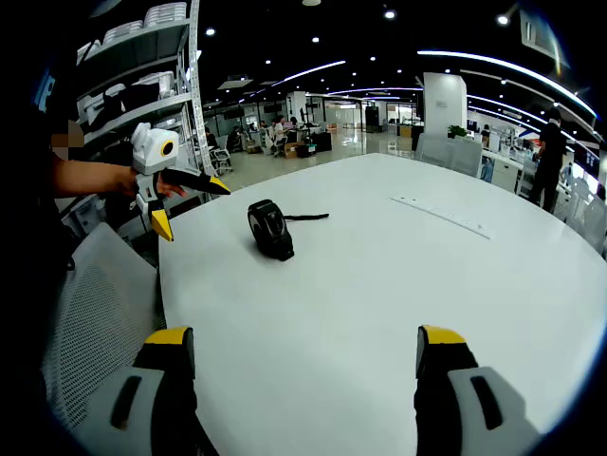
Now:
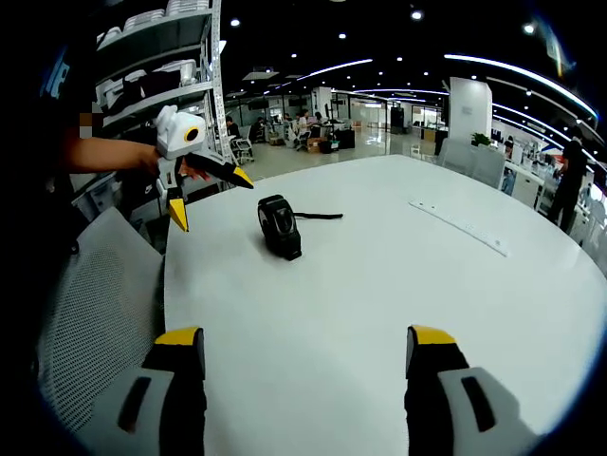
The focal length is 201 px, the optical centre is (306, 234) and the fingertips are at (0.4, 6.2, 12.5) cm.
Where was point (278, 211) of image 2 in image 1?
[269, 214]
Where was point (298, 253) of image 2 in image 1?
[291, 253]
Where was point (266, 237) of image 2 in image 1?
[258, 241]
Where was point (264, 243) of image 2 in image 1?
[255, 247]
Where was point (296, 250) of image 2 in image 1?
[289, 250]
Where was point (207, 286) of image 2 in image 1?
[203, 293]
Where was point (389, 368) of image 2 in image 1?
[391, 367]
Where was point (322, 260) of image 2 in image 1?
[314, 261]
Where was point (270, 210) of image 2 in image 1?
[261, 214]
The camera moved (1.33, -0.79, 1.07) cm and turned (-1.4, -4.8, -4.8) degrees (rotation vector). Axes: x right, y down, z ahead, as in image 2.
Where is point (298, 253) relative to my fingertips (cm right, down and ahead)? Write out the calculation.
Match in image 1: (291, 253)
Lens distortion: small
With the camera's turn undone = (291, 253) rotated by (1.4, 4.8, 4.8) degrees = (307, 247)
Shift in x = 307 − 298 = 9 px, too small to triangulate
Depth ≈ 32.3 cm
Right of the camera = (x − centre x) × depth / focal length = (298 − 306) × 32.3 / 201 = -1.3 cm
Down from the camera = (y − centre y) × depth / focal length = (253 − 234) × 32.3 / 201 = 3.1 cm
From the fingertips = (right, down, depth) − fingertips = (-1.3, 3.1, 32.3) − (0.4, 6.2, 12.5) = (-1.7, -3.1, 19.8) cm
Between the fingers? no
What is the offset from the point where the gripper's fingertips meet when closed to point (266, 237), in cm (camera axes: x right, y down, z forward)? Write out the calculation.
Match in image 1: (258, 241)
Lens distortion: small
With the camera's turn undone = (258, 241) rotated by (1.4, 4.8, 4.8) degrees = (275, 233)
Shift in x = 275 − 266 = 9 px, too small to triangulate
Depth ≈ 35.1 cm
Right of the camera = (x − centre x) × depth / focal length = (266 − 306) × 35.1 / 201 = -7.0 cm
Down from the camera = (y − centre y) × depth / focal length = (237 − 234) × 35.1 / 201 = 0.5 cm
From the fingertips = (right, down, depth) − fingertips = (-7.0, 0.5, 35.1) − (0.4, 6.2, 12.5) = (-7.4, -5.7, 22.6) cm
Between the fingers? no
